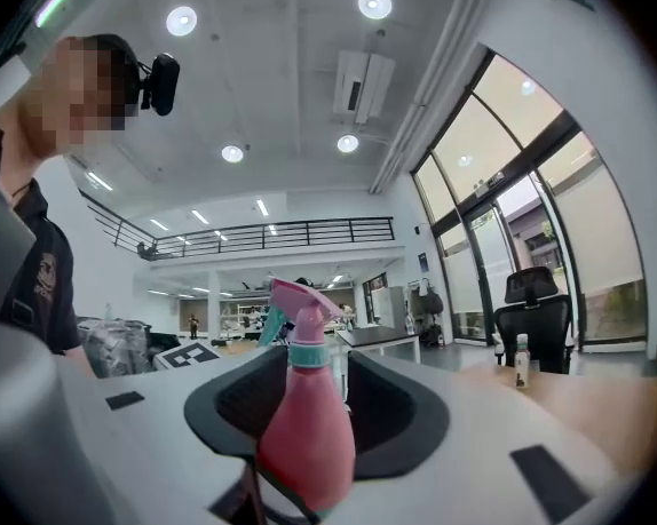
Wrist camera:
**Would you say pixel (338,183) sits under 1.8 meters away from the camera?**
No

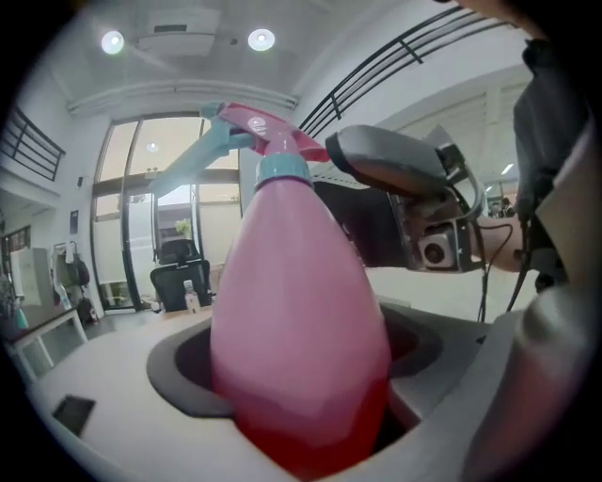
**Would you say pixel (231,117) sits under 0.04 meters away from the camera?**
No

